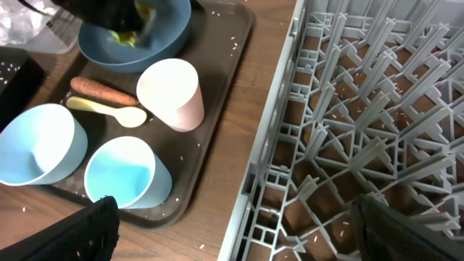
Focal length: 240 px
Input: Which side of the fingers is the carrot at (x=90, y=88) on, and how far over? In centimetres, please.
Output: 22.6 centimetres to the left.
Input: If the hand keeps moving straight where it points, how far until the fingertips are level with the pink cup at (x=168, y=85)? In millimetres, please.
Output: 242 millimetres.
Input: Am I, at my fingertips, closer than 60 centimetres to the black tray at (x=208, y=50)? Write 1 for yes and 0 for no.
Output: 1
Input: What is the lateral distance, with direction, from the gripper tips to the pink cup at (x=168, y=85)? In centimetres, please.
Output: 8.5 centimetres to the left.
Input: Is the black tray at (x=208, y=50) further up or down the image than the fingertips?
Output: Up.
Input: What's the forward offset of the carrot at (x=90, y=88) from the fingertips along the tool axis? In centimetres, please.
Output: 29.7 centimetres.
